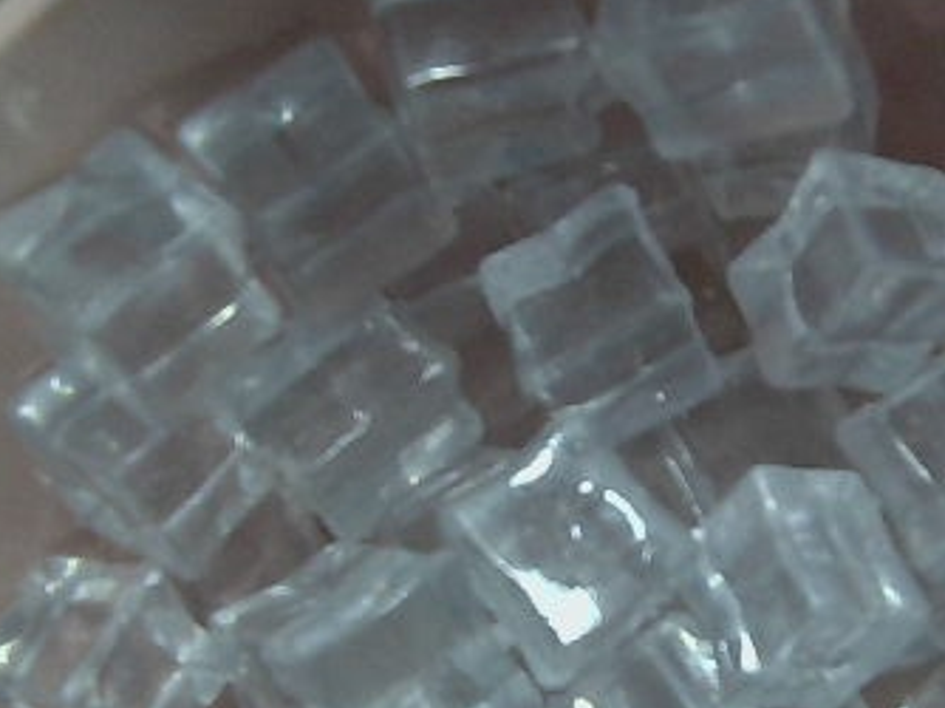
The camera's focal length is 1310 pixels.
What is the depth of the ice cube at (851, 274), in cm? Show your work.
Physical size ≈ 2.5 cm
Endpoints: (785, 211), (930, 350)
Apparent size = sqrt((930 - 785)^2 + (350 - 211)^2) = 201 px
Distance = focal length * physical size / apparent size = 1310 * 2.5 / 201 = 16.3 cm
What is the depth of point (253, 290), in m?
0.154
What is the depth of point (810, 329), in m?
0.163
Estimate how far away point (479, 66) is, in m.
0.148
